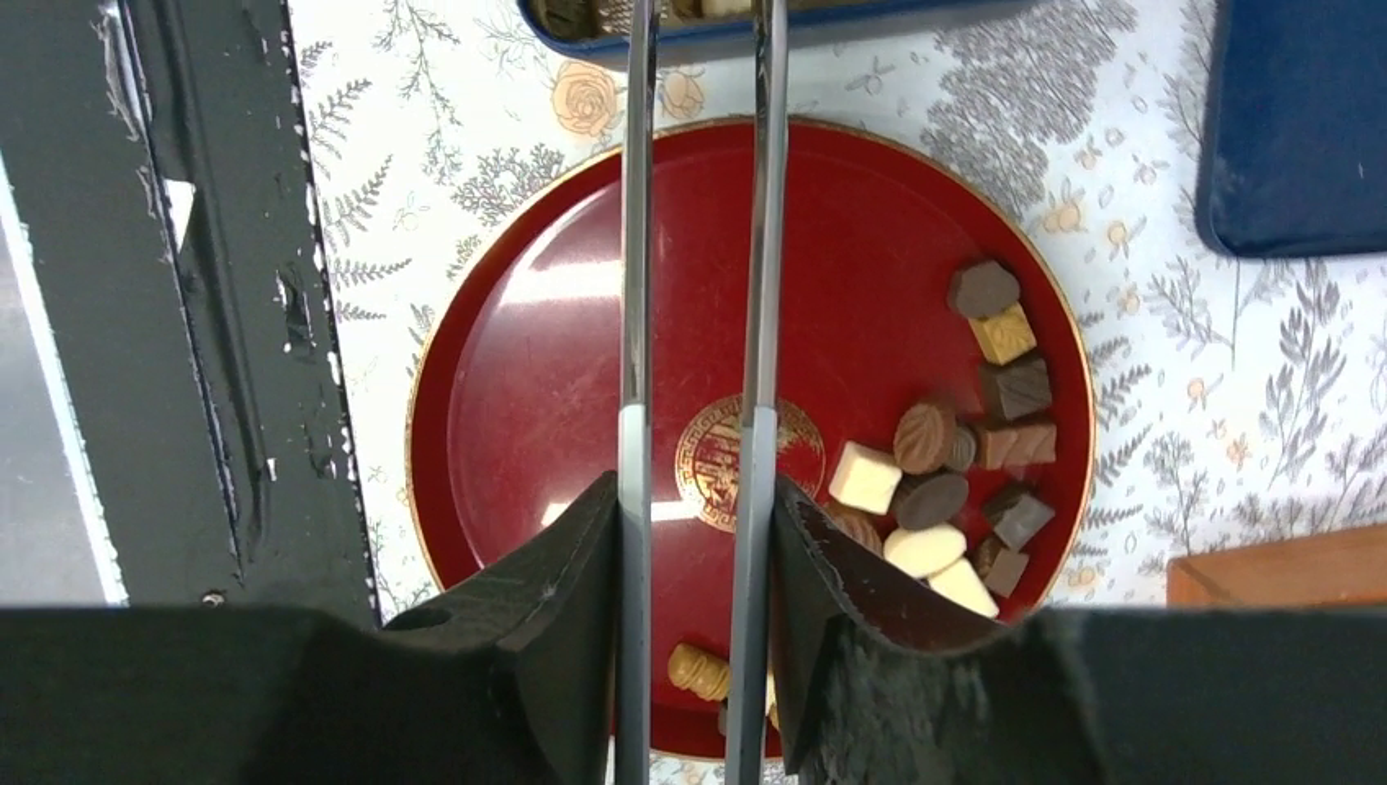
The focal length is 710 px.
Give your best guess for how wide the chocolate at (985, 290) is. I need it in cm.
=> 3 centimeters
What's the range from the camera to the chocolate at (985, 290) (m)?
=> Roughly 0.30 meters from the viewpoint.
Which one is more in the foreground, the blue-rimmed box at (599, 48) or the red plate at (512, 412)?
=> The blue-rimmed box is the nearer one.
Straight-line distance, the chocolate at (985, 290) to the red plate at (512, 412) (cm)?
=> Somewhere around 21 centimeters.
